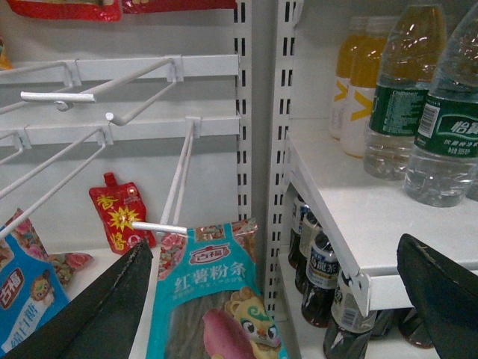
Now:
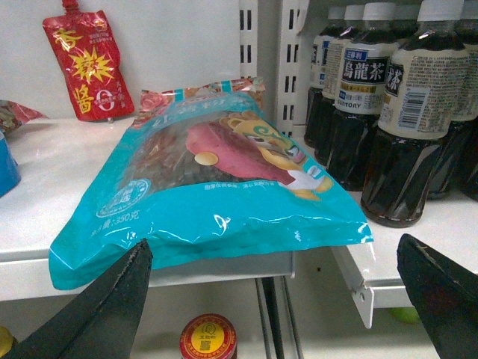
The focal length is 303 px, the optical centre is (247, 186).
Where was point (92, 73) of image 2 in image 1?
[125, 224]
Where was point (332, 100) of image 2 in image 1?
[305, 260]
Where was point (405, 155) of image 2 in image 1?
[347, 339]
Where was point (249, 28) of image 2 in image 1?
[244, 183]
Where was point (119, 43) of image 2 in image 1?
[144, 200]
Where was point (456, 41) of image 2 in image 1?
hidden
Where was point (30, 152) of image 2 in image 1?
hidden
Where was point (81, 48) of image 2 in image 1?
[117, 206]
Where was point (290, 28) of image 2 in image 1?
[277, 183]
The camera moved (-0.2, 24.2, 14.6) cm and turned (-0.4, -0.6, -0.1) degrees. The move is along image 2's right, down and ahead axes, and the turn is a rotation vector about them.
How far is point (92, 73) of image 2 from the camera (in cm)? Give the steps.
Same point in image 1: (125, 224)
Lens distortion: small
Corrected for the turn = (125, 224) rotated by (0.4, 0.6, 0.1) degrees = (129, 221)
Parallax in y = 221 - 73 = 148 px
Pixels from centre = 221 - 186 = 35 px
Depth = (focal length · move down - pixels from centre · move ahead) / parallax = (303 · 24.2 - 35 · 14.6) / 148 = (7332.6 - 511) / 148 = 6821.6 / 148 = 46.1 cm
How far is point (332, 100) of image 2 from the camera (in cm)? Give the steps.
Same point in image 1: (305, 260)
Lens distortion: small
Corrected for the turn = (305, 260) rotated by (0.4, 0.6, 0.1) degrees = (308, 258)
Parallax in y = 258 - 100 = 158 px
Pixels from centre = 258 - 186 = 72 px
Depth = (focal length · move down - pixels from centre · move ahead) / parallax = (303 · 24.2 - 72 · 14.6) / 158 = (7332.6 - 1051.2) / 158 = 6281.4 / 158 = 39.8 cm
